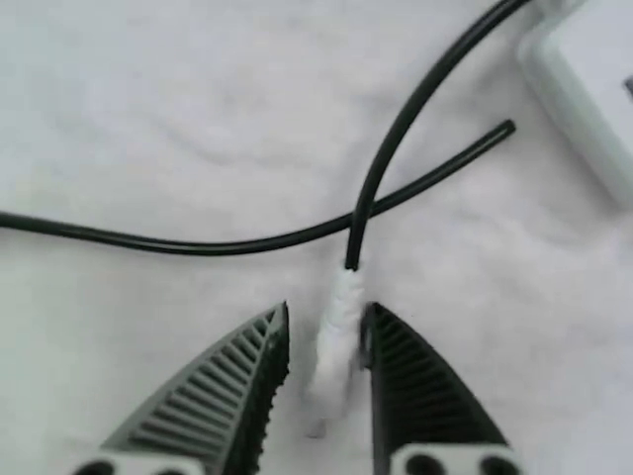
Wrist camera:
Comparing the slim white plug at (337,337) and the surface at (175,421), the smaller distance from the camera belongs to the surface at (175,421).
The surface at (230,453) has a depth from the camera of 0.080 m.
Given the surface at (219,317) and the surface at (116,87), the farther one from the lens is the surface at (219,317).
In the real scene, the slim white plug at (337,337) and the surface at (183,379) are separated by 0.043 m, point to point.
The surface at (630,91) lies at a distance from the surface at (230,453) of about 0.099 m.
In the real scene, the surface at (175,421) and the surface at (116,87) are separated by 0.079 m, point to point.
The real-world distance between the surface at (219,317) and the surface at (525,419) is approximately 0.096 m.
